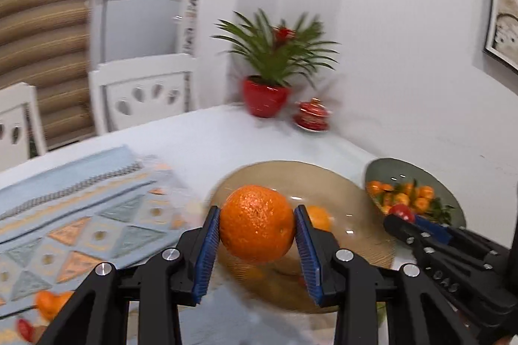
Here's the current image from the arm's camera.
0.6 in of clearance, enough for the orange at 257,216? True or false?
False.
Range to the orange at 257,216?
Roughly 9.8 cm.
